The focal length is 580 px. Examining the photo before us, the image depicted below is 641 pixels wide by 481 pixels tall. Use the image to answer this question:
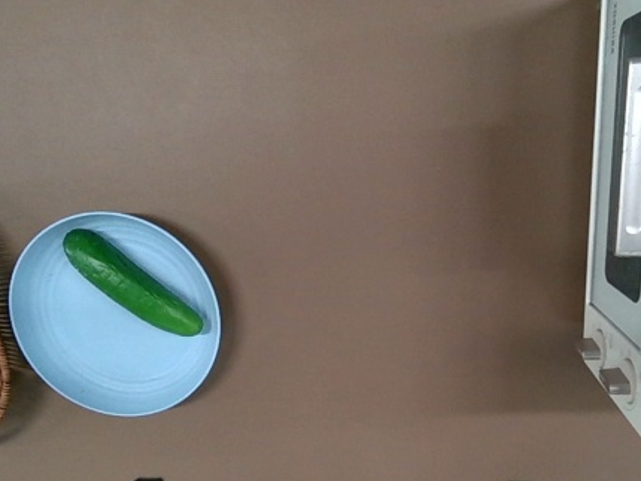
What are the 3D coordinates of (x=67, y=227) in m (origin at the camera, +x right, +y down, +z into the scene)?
(-0.258, -0.012, 0.622)

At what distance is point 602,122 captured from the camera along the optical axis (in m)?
0.51

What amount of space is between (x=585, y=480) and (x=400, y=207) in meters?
0.38

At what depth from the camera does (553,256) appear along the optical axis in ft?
1.90

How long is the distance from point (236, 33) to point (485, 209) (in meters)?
0.30

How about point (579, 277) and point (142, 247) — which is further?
point (142, 247)

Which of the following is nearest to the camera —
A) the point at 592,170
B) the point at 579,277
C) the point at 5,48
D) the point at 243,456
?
the point at 592,170

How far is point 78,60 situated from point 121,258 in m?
0.20

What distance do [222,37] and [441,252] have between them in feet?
0.99

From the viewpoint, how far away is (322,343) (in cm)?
62.7

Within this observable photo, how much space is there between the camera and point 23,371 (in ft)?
2.22

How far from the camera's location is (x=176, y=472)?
26.72 inches

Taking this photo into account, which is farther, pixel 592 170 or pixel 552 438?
pixel 552 438

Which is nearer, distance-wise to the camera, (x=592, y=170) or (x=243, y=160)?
(x=592, y=170)

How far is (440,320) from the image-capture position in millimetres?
606

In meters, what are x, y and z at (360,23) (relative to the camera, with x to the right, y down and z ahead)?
(0.039, -0.208, 0.566)

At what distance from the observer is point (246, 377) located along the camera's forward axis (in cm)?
64.6

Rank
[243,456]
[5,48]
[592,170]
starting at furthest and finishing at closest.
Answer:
1. [243,456]
2. [5,48]
3. [592,170]

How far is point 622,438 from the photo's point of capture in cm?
60.2

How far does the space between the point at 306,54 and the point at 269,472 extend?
464 millimetres

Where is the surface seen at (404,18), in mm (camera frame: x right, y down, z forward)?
(82, -212, 559)

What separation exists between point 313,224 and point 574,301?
28.8cm

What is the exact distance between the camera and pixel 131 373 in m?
0.65
